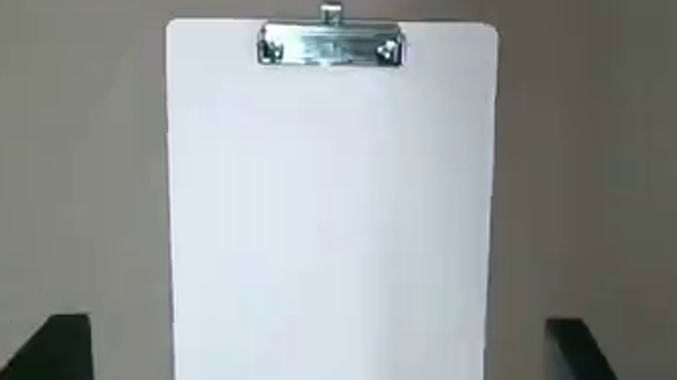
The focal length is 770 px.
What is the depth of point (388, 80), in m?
0.520
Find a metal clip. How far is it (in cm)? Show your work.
Position in the image: (331, 40)
Opposite edges: (260, 31), (402, 34)
Apparent size = √((402 - 260)² + (34 - 31)²) = 142 px
Actual size ≈ 9.5 cm
Depth = focal length × actual size / apparent size = 770 × 9.5 / 142 = 51.5 cm
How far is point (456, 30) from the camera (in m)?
0.515
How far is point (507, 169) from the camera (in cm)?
52.9
